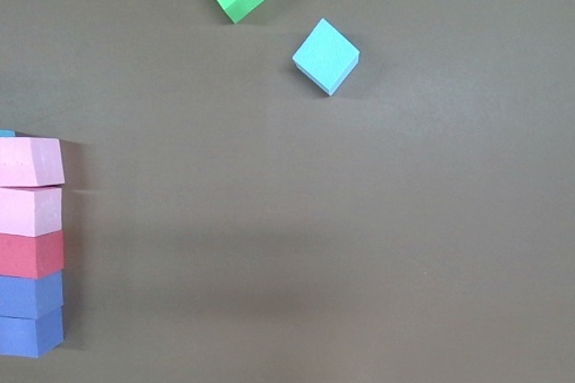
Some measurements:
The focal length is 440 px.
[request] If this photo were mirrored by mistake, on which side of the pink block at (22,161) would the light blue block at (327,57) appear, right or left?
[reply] Left
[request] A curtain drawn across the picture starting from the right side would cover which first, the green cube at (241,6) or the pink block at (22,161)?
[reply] The green cube
